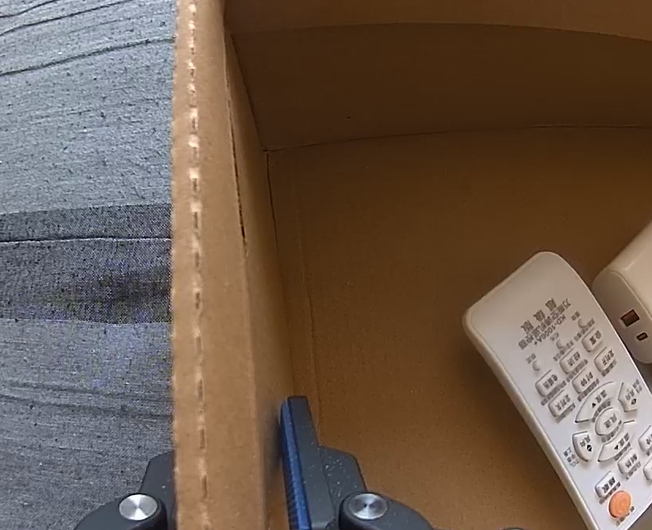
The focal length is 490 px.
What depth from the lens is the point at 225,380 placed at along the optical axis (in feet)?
0.234

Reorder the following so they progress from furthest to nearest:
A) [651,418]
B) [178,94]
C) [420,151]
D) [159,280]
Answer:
[420,151]
[159,280]
[651,418]
[178,94]

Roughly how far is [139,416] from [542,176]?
0.638 ft

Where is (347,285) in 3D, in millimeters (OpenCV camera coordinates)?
(8, 8, 184)

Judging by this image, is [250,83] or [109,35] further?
[109,35]

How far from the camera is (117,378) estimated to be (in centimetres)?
16.9

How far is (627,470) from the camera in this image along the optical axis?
0.449ft

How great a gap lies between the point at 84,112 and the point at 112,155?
3.9cm

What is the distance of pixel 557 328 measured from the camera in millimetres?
153

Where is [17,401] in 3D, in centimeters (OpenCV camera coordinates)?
(-12.3, 5.5, 16.3)

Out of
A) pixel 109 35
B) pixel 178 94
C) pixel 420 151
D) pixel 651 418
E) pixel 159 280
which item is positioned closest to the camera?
pixel 178 94

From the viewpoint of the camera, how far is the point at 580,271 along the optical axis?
18.5 centimetres

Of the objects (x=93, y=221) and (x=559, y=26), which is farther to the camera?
(x=93, y=221)

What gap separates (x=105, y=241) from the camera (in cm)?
19.3

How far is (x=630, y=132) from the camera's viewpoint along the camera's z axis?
0.694 feet

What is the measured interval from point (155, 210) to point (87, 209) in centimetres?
3.4

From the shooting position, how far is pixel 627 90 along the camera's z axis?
18.0cm

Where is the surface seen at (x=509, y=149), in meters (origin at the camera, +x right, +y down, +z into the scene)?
(0.084, -0.052, 0.207)

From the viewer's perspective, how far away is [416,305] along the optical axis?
18.1 centimetres

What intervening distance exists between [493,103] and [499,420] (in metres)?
0.126

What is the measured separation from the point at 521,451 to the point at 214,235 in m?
0.141

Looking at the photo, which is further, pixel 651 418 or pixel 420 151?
pixel 420 151

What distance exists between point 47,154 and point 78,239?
0.192ft
